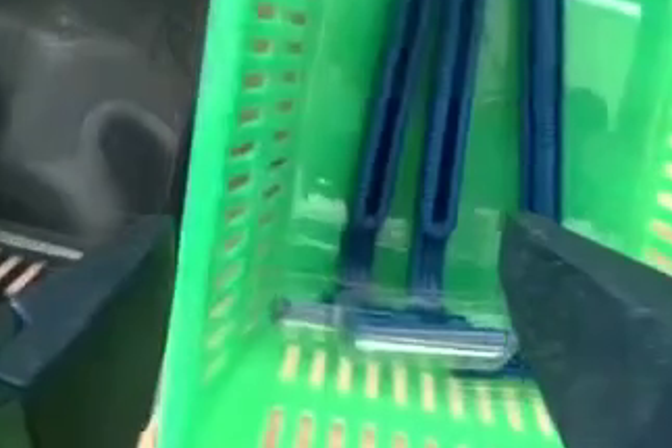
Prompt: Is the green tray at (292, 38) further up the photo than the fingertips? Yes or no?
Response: Yes.

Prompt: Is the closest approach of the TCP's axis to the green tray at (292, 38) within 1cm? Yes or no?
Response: No.

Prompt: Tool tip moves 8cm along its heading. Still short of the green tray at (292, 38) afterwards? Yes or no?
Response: No.

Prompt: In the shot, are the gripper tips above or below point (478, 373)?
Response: Above.

